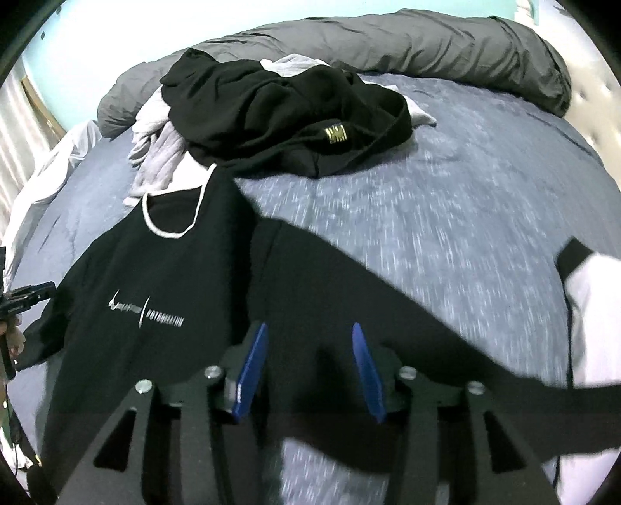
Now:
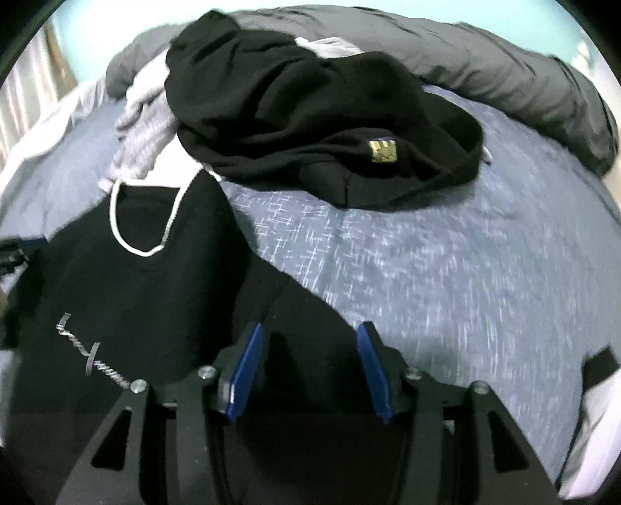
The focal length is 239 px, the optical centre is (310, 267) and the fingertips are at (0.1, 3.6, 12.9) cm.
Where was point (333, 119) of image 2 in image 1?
[299, 119]
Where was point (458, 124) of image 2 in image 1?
[387, 101]
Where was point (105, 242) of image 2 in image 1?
[143, 236]
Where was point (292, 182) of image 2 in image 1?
[277, 168]
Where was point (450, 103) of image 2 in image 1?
[381, 88]
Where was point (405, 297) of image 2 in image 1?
[366, 221]
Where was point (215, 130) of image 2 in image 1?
[218, 142]
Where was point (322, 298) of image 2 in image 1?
[308, 230]
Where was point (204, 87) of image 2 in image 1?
[202, 113]
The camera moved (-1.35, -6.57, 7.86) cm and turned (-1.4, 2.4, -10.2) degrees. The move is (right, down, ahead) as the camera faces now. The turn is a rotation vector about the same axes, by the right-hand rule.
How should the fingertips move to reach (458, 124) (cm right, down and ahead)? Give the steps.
In image 1: (387, 101)
Lens distortion: too large to triangulate
Estimated depth ≈ 16.5 cm
Right of the camera ≈ 14.1 cm
Down from the camera ≈ -13.7 cm
From the fingertips = (right, down, depth) - fingertips = (14.1, -13.7, 16.5) - (0.1, 3.6, 12.9) = (14.0, -17.3, 3.6) cm
Between the fingers? no
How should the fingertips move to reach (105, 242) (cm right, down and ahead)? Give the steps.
In image 1: (143, 236)
Lens distortion: too large to triangulate
Estimated depth ≈ 18.3 cm
Right of the camera ≈ -21.7 cm
Down from the camera ≈ -2.6 cm
From the fingertips = (right, down, depth) - fingertips = (-21.7, -2.6, 18.3) - (0.1, 3.6, 12.9) = (-21.8, -6.2, 5.4) cm
Between the fingers? no
